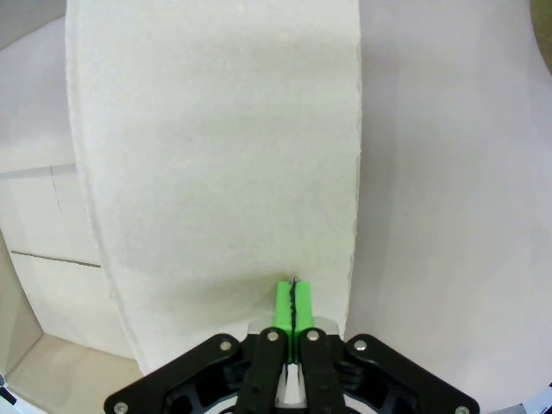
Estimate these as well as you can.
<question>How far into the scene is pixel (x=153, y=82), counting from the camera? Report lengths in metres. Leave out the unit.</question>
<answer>0.104</answer>
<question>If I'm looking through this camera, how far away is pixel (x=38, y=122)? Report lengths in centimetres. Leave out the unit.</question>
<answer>19.8</answer>
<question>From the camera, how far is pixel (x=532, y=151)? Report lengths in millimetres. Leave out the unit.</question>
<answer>171</answer>
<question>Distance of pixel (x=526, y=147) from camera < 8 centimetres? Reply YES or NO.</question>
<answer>NO</answer>
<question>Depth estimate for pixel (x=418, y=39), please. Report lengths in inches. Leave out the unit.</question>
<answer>6.2</answer>
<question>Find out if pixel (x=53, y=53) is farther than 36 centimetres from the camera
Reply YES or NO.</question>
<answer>NO</answer>
